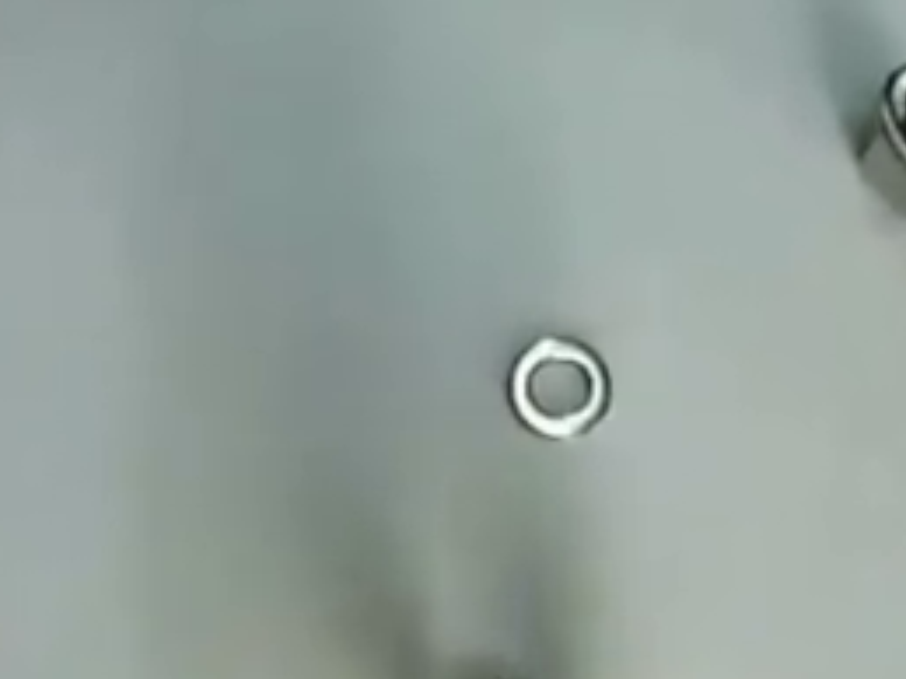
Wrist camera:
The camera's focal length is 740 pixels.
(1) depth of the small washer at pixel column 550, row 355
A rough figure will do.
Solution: Somewhere near 14 centimetres.
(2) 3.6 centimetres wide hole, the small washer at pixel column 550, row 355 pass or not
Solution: Yes.
